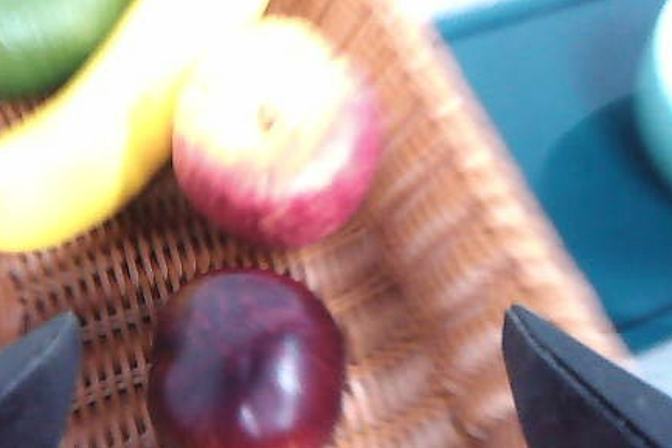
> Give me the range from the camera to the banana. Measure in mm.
222 millimeters
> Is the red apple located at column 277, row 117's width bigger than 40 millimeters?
yes
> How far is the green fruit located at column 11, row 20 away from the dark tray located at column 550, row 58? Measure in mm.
229 millimeters
